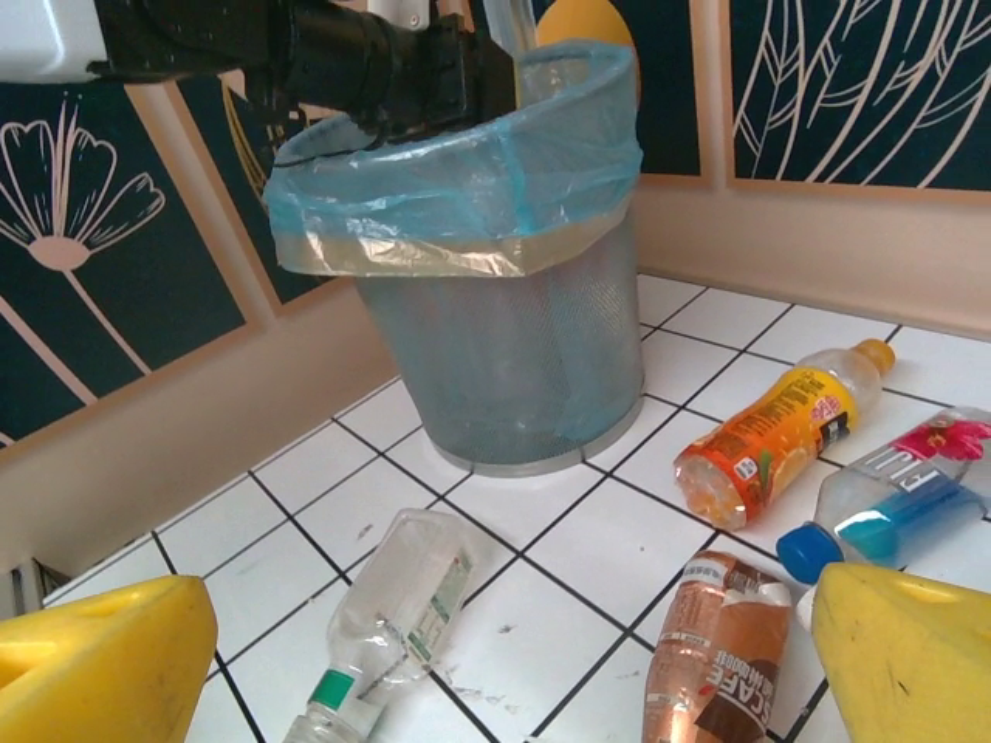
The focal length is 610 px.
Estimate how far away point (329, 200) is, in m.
0.36
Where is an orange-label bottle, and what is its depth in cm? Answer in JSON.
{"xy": [765, 445], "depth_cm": 39.8}
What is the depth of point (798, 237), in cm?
63.4
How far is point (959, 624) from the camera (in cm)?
6.9
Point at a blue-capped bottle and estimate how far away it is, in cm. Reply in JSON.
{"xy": [920, 486], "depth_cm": 34.5}
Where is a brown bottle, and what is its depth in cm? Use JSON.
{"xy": [720, 646], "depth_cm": 29.5}
